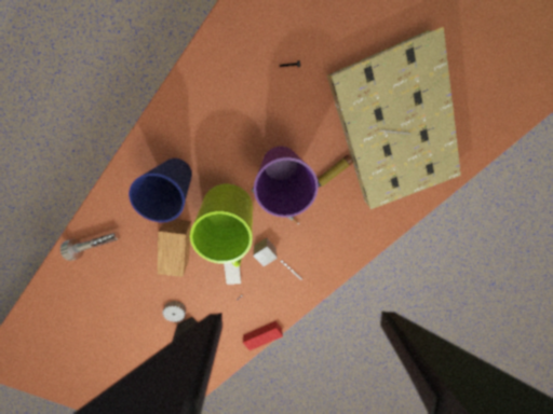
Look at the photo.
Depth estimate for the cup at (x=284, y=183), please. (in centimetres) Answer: Approx. 48.6 cm
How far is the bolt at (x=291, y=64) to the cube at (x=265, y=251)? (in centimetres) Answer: Approx. 31.8 cm
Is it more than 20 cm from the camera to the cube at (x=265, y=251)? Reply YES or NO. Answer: YES
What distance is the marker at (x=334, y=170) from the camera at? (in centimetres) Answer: Approx. 48.4 cm
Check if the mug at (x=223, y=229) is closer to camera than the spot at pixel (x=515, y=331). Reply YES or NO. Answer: YES
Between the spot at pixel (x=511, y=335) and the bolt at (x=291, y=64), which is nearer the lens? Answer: The bolt at (x=291, y=64)
